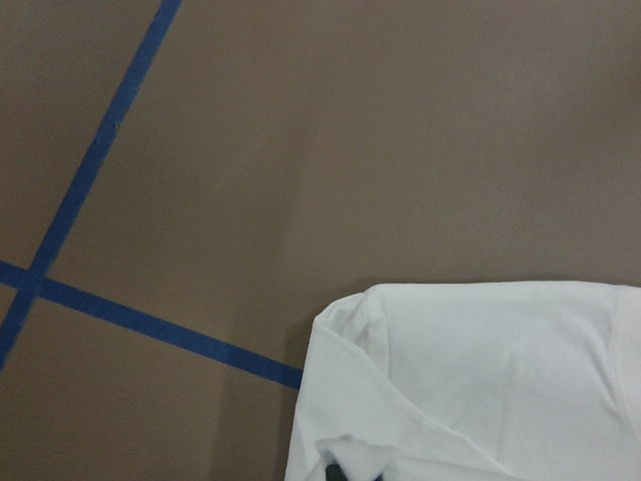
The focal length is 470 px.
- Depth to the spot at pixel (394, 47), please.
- ~284 millimetres
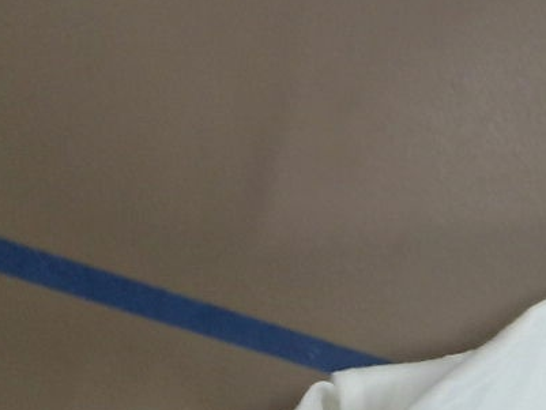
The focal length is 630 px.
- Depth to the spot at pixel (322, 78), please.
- ~224 millimetres
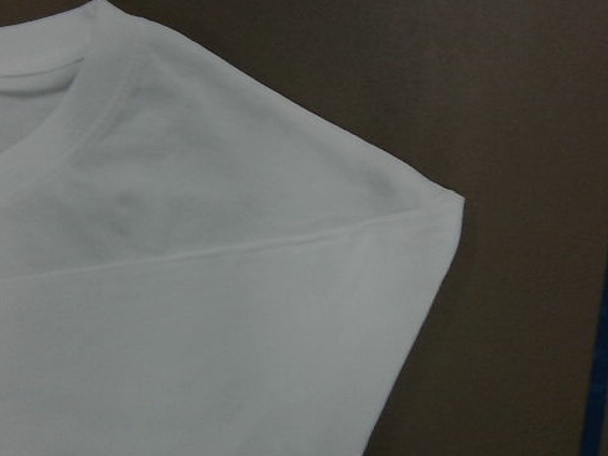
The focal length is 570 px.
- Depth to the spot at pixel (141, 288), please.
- ~288 millimetres
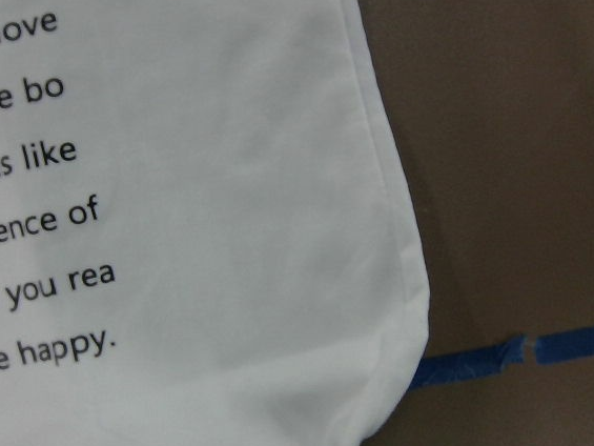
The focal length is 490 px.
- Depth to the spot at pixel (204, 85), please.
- ~167 millimetres
